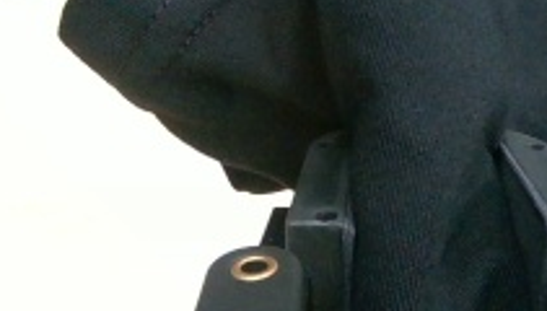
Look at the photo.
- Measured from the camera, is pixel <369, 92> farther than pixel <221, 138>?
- no
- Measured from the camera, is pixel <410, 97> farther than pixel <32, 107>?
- no
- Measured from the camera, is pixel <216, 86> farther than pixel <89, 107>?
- no
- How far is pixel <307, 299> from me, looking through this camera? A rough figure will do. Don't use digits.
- sixty-seven millimetres
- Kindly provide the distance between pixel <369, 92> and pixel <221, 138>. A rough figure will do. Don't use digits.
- forty-six millimetres
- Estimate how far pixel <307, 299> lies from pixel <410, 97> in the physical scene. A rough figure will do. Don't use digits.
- thirty-five millimetres
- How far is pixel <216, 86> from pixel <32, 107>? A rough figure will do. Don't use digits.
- two hundred eighty-two millimetres
